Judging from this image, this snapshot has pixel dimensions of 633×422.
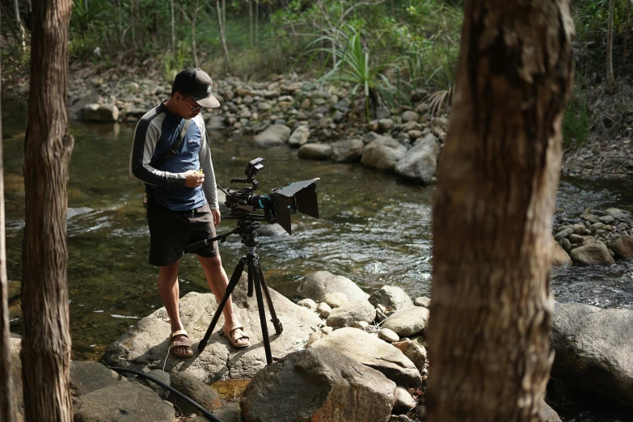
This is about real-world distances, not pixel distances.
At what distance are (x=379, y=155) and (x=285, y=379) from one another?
19.7 ft

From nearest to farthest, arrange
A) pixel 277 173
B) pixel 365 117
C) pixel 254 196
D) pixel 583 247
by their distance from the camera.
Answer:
pixel 254 196 < pixel 583 247 < pixel 277 173 < pixel 365 117

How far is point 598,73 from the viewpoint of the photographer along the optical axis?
29.4 ft

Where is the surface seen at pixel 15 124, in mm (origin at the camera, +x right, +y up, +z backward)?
(-5061, 1449, -10797)

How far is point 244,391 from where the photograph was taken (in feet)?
9.27

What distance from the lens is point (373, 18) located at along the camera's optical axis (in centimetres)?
1223

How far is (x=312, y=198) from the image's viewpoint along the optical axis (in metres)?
3.08

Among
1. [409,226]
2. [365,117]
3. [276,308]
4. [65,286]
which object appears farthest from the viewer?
[365,117]

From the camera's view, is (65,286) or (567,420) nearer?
(65,286)

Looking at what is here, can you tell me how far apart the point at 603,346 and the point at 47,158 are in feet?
8.94

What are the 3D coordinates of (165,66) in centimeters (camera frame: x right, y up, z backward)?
(-314, 300, -1334)

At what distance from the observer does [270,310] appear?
11.3ft

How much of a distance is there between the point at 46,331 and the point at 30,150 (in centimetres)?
59

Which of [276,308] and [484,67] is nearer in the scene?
[484,67]

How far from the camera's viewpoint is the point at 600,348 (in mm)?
3217

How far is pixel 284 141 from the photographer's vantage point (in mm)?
9969

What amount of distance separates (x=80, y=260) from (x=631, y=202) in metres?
5.30

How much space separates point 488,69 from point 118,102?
479 inches

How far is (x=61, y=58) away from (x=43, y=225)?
0.55m

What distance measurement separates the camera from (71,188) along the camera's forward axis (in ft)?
24.7

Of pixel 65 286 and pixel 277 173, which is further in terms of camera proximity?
pixel 277 173

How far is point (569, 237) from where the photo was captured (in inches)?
223

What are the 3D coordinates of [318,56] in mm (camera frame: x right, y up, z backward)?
(47, 3024, -12531)
